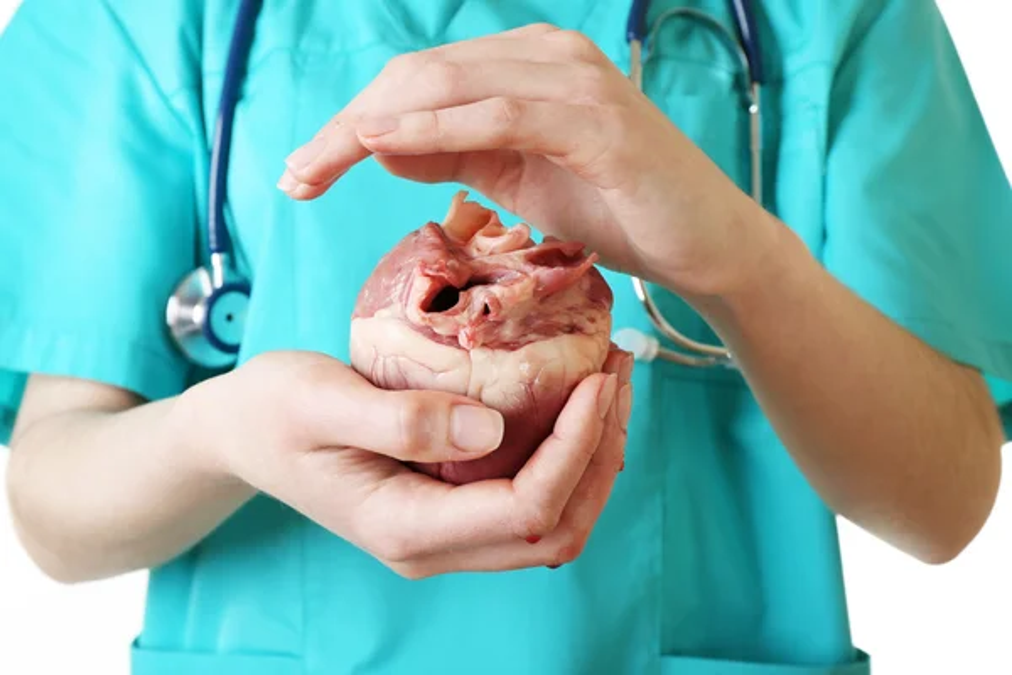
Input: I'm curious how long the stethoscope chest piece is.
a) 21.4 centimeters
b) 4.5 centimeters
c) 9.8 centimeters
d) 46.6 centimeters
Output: b
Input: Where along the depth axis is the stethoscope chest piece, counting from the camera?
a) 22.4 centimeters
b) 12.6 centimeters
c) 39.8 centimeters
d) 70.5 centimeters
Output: d
